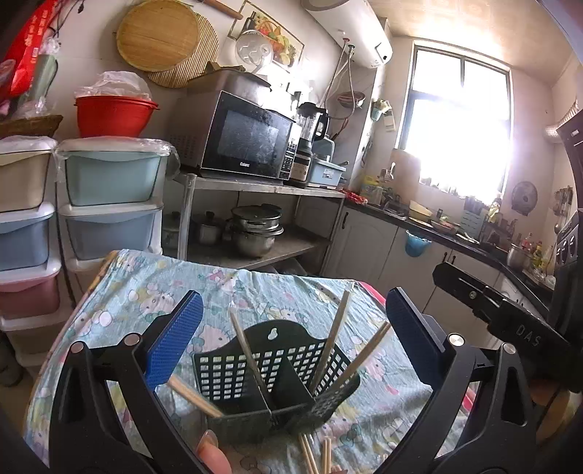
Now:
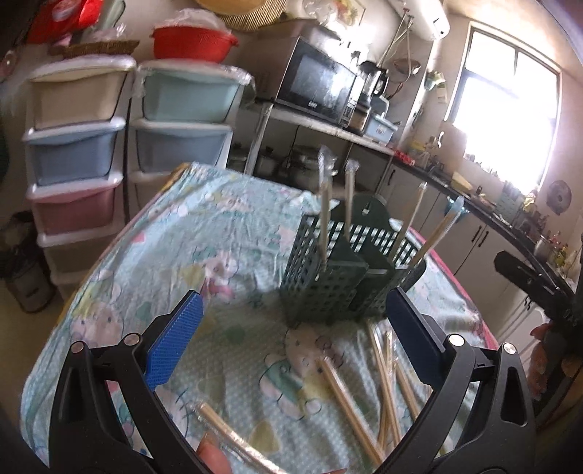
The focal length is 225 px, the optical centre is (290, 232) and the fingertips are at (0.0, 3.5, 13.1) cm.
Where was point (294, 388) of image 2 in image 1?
out of view
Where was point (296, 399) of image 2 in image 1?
out of view
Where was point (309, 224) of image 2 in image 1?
[206, 362]
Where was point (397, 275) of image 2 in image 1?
[319, 402]
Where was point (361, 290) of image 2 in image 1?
[281, 417]
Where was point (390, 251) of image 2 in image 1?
[315, 367]
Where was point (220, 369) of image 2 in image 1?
out of view
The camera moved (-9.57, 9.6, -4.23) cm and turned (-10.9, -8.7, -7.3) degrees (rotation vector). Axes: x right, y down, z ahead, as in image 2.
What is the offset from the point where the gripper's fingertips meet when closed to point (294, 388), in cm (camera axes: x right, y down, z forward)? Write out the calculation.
In image 1: out of view, so can't triangulate
Depth by eye ~ 19.2 cm
Right of the camera ~ 0.3 cm
Down from the camera ~ 16.2 cm
From the fingertips = (right, down, depth) - fingertips = (0.3, 16.2, 19.2) - (0.0, 3.5, 13.1) = (0.3, 12.7, 6.1) cm
Between the fingers? no
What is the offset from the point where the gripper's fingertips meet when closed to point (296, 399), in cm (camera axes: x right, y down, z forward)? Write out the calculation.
In image 1: out of view, so can't triangulate
Depth by eye ~ 18.2 cm
Right of the camera ~ 0.6 cm
Down from the camera ~ 17.0 cm
From the fingertips = (right, down, depth) - fingertips = (0.6, 17.0, 18.2) - (0.0, 3.5, 13.1) = (0.6, 13.5, 5.1) cm
Between the fingers? no
